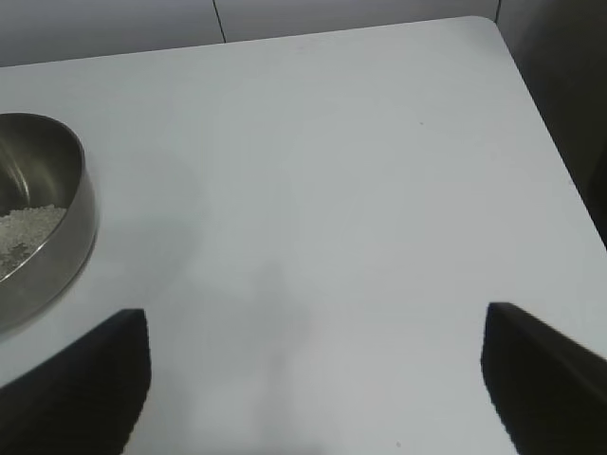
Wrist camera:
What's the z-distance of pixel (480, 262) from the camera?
14.5 inches
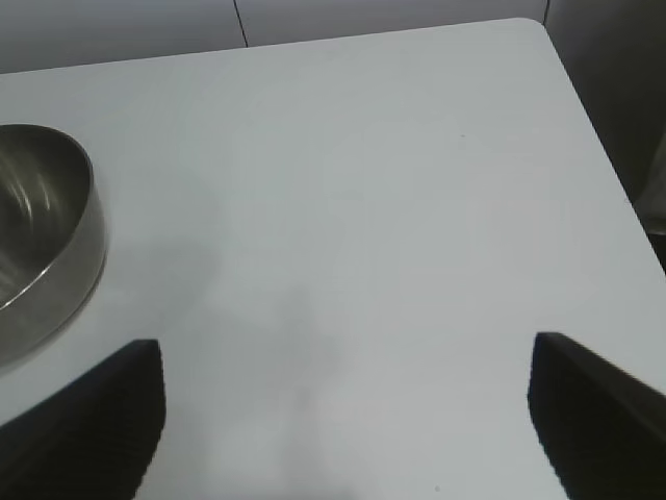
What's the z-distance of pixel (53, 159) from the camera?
17.2 inches
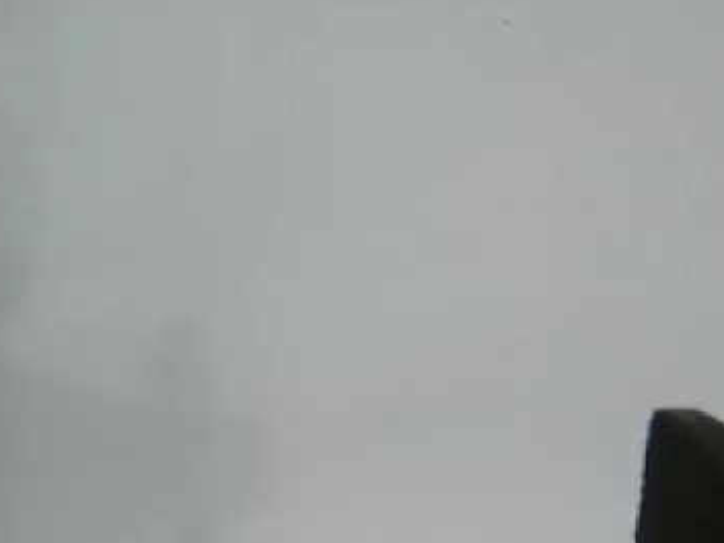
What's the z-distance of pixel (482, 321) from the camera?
15.0 inches
